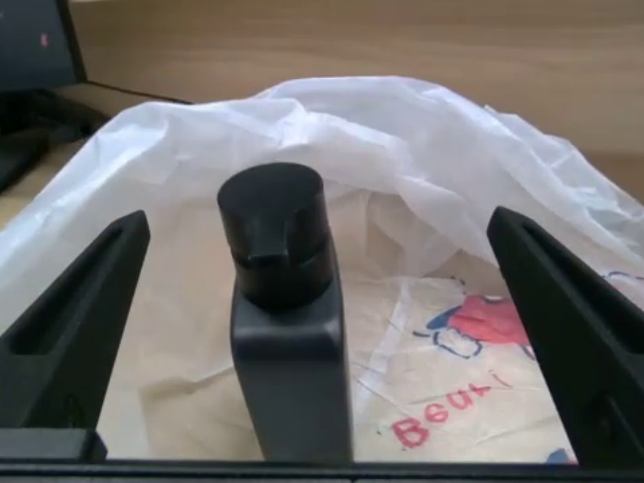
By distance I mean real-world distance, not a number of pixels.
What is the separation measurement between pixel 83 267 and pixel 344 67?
0.365 m

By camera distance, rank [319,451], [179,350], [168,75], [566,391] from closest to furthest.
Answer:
1. [566,391]
2. [319,451]
3. [179,350]
4. [168,75]

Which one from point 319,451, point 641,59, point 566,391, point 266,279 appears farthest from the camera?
point 641,59

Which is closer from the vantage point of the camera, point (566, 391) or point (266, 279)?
point (566, 391)

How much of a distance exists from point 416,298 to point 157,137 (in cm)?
17.4

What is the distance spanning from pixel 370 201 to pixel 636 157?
0.238 m

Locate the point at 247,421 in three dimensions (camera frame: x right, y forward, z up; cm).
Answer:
(-3.7, 21.4, -8.8)

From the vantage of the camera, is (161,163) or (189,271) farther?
(189,271)

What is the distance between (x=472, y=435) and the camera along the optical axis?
0.204 m

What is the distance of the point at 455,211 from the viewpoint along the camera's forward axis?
256mm

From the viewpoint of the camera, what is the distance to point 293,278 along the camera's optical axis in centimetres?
12.7

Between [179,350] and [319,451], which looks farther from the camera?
[179,350]

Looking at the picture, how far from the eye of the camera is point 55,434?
0.191 feet

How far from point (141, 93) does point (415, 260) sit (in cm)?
39.3

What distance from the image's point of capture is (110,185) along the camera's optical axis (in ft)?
0.502

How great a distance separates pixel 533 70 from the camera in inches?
14.38

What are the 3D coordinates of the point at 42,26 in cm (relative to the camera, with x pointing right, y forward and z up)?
(-22.6, 33.9, 17.4)

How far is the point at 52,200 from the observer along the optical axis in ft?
0.466

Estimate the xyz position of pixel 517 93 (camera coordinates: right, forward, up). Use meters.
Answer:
(0.162, 0.381, 0.124)

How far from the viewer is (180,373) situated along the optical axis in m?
0.223

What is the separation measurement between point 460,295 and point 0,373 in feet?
0.776

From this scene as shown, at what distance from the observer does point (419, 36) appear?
0.375 metres

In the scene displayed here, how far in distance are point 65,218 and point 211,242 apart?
9.9cm
